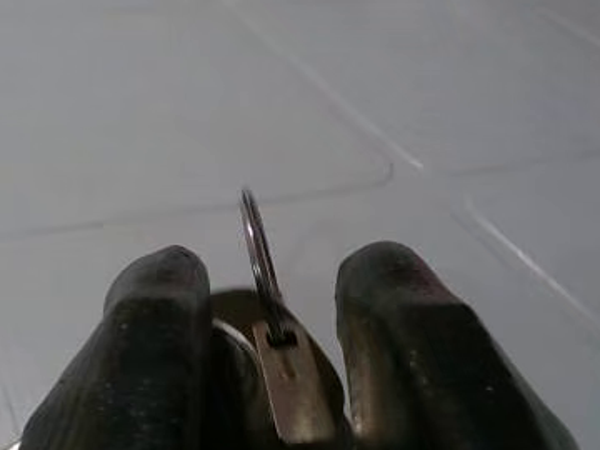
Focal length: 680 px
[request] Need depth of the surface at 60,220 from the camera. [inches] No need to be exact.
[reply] 5
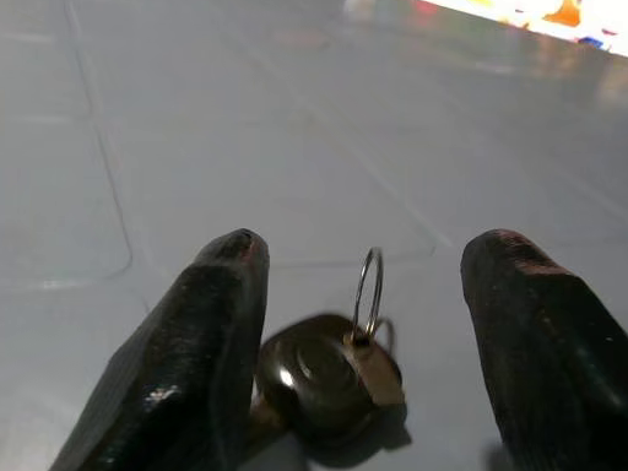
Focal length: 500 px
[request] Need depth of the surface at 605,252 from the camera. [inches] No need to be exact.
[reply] 8
